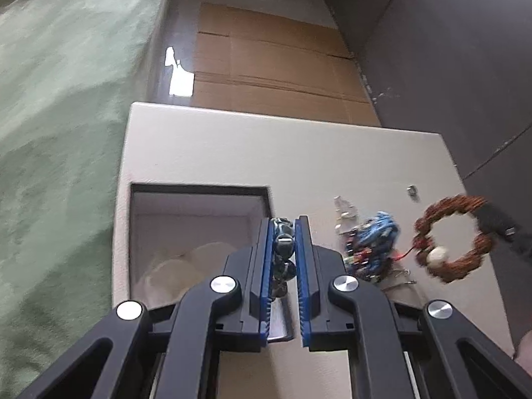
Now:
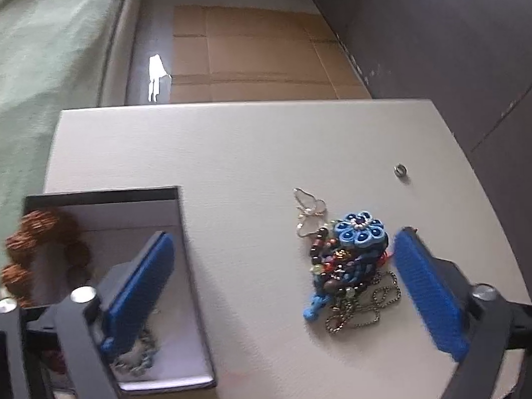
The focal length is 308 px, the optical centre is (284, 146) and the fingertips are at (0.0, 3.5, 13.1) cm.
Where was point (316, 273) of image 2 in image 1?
[350, 262]
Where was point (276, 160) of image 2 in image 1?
[319, 171]
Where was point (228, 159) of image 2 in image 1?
[280, 166]
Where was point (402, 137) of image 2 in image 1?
[416, 163]
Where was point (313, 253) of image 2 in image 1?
[348, 247]
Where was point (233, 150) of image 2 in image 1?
[284, 159]
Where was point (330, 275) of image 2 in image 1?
[360, 265]
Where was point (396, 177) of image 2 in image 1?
[408, 195]
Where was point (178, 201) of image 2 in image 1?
[266, 199]
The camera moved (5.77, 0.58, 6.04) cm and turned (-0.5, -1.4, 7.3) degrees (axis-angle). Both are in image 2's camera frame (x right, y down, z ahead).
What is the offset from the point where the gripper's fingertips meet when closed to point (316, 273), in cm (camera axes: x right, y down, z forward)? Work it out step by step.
Match in image 1: (350, 262)
Lens distortion: too large to triangulate
Estimated depth: about 20.6 cm
Right of the camera: about 2.3 cm
Down from the camera: about 9.1 cm
Offset = (right, down, depth) - fingertips = (2.3, 9.1, 20.6) - (0.0, 3.5, 13.1) = (2.3, 5.6, 7.5) cm
Between the fingers? no
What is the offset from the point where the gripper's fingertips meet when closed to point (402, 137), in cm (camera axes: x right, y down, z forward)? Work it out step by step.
Match in image 1: (416, 163)
Lens distortion: too large to triangulate
Estimated depth: about 33.1 cm
Right of the camera: about 13.4 cm
Down from the camera: about -1.0 cm
Offset = (right, down, depth) - fingertips = (13.4, -1.0, 33.1) - (0.0, 3.5, 13.1) = (13.4, -4.5, 20.0) cm
Between the fingers? no
